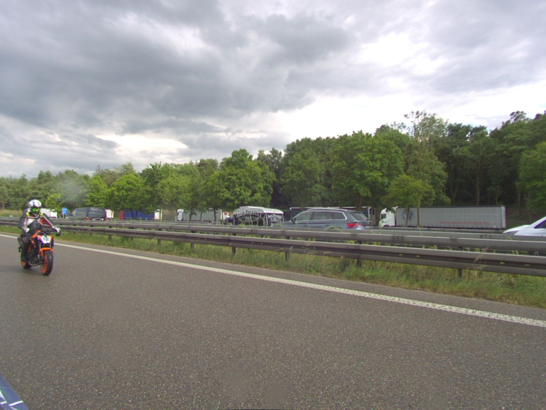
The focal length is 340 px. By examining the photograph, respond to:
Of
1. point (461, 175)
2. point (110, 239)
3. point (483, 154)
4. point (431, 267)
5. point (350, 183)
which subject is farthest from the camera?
point (461, 175)

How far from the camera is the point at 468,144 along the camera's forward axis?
6249 cm

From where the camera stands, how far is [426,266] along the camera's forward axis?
750 centimetres

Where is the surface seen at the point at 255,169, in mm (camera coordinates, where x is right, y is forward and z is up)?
(-2730, 50083, 5013)

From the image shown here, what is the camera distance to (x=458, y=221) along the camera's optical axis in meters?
48.2

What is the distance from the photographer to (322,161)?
76.0 metres

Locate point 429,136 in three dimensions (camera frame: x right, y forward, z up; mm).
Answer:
(16670, 37172, 7067)

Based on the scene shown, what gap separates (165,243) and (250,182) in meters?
37.4

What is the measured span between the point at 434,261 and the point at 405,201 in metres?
29.2

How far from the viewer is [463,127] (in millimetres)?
67740

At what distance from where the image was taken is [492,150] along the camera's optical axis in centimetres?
5866

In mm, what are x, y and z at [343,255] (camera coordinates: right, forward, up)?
(1538, 7586, -1075)

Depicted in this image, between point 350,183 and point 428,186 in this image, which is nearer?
point 428,186

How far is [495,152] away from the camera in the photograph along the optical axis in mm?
58292

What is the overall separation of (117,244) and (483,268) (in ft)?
40.5

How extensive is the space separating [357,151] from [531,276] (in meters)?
36.2

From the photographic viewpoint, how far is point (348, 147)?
1566 inches

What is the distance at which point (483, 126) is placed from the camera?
66.1 m

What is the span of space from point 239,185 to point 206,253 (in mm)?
41251

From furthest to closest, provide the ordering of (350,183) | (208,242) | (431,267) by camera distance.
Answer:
(350,183) > (208,242) > (431,267)

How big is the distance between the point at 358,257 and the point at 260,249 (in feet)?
9.46

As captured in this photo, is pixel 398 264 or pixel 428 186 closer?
pixel 398 264

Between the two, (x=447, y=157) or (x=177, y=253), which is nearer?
(x=177, y=253)
